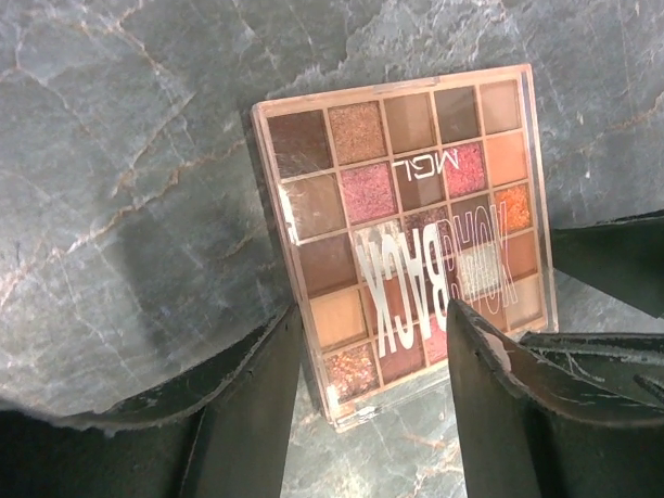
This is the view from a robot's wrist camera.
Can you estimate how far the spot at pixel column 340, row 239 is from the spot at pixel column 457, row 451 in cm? 10 cm
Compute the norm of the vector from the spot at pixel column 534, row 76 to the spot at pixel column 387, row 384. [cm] 13 cm
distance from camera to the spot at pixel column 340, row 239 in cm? 15 cm
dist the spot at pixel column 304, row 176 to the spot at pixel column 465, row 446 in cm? 9 cm
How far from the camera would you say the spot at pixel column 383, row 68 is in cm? 15 cm
